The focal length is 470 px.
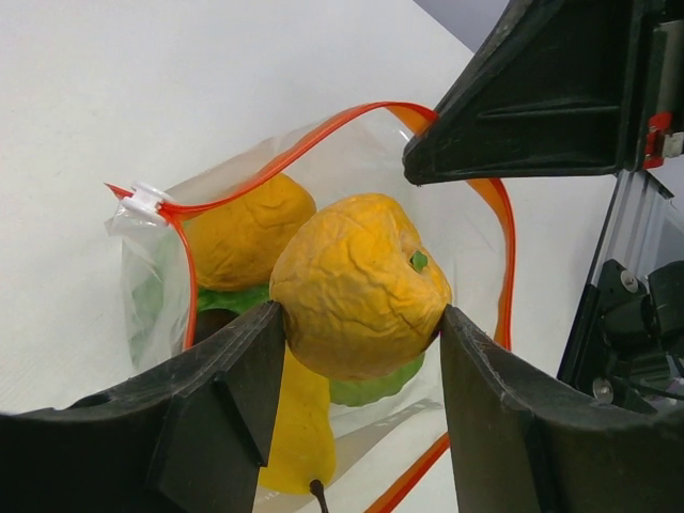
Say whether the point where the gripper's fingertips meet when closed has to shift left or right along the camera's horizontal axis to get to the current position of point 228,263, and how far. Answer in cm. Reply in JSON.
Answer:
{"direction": "left", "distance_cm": 6.9}

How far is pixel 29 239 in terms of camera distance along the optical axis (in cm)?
35.5

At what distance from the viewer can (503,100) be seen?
0.541ft

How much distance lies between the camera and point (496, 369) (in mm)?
88

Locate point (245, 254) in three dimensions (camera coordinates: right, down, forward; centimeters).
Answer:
(-5.2, -0.1, 25.7)

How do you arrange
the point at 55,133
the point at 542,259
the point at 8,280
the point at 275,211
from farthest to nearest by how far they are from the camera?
the point at 542,259 → the point at 55,133 → the point at 8,280 → the point at 275,211

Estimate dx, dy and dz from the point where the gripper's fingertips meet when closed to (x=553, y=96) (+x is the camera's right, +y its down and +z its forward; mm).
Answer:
(70, -76, 12)

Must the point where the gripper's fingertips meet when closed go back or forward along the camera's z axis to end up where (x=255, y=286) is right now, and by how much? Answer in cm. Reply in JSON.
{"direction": "forward", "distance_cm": 12.7}

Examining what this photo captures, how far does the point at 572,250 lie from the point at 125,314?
19.58 inches

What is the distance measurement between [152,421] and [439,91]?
1.921 ft

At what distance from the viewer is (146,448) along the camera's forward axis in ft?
0.21

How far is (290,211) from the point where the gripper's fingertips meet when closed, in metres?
0.12

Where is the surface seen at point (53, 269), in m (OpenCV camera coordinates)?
(-0.210, 0.010, 0.353)

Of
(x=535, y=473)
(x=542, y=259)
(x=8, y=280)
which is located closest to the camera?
(x=535, y=473)

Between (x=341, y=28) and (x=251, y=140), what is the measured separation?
21.1cm

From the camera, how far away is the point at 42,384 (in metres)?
0.32

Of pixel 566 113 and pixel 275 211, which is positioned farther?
pixel 275 211

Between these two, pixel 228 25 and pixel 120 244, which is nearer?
pixel 120 244

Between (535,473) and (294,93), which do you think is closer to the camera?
(535,473)

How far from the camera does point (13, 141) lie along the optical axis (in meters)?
0.38

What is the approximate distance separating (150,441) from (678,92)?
17.9 cm

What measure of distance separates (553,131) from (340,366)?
0.380 feet

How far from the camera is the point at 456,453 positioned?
11.3 centimetres

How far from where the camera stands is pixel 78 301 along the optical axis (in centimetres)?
35.0

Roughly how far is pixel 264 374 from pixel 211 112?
1.250ft

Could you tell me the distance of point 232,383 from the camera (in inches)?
3.81

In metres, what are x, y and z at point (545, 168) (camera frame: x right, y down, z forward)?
(0.079, -0.034, 0.173)
